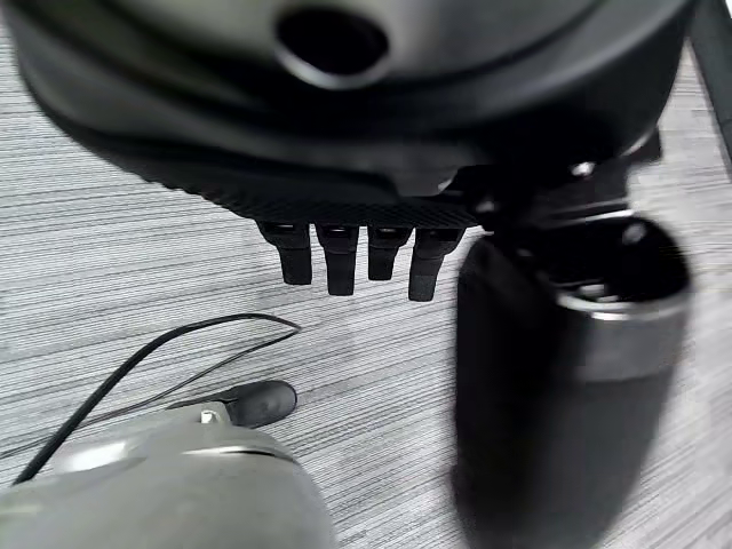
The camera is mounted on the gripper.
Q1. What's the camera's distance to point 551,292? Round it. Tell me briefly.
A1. Looks like 8 centimetres.

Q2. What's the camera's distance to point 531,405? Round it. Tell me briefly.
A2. Looks like 9 centimetres.

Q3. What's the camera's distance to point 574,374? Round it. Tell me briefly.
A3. Looks like 8 centimetres.

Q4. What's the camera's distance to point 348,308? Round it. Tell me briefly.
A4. Looks like 63 centimetres.

